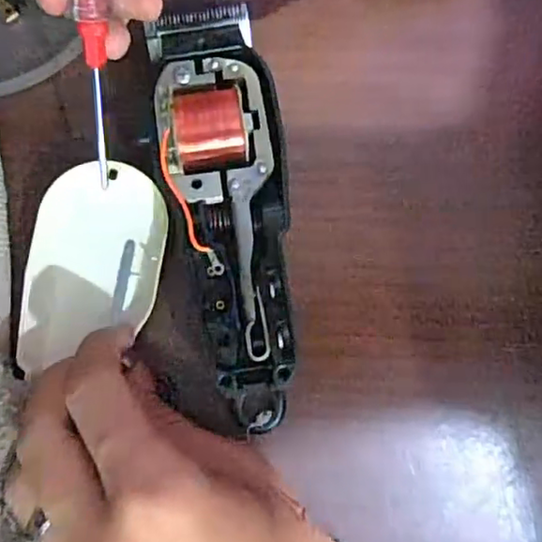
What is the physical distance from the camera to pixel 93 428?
0.181 m

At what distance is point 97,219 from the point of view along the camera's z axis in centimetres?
24.5

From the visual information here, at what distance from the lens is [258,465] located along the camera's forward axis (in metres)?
0.213

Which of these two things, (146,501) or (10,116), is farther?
(10,116)

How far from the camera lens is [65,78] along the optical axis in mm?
263

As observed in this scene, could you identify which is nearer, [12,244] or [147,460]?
[147,460]

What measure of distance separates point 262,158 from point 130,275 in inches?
2.90

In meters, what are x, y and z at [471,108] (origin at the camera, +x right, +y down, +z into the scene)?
(0.092, -0.076, 0.274)

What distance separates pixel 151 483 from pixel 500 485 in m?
0.145

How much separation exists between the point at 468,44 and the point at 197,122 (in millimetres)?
140

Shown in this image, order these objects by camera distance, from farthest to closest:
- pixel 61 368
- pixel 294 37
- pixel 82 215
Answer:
pixel 294 37 > pixel 82 215 > pixel 61 368

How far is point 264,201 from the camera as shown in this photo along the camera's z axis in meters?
0.234

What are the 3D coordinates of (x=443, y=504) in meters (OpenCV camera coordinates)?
(0.065, 0.087, 0.243)

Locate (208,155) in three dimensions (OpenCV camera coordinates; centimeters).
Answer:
(-2.5, -4.6, 22.9)

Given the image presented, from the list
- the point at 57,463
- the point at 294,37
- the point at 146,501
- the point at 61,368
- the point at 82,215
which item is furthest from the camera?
the point at 294,37

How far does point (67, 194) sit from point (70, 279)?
36mm

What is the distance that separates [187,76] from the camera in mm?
231

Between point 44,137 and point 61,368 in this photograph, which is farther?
point 44,137

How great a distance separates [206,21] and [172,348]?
0.464 feet

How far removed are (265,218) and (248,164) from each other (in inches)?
0.89

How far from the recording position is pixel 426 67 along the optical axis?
0.277 meters

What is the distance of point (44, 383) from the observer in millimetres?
211

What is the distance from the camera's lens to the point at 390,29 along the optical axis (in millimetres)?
279
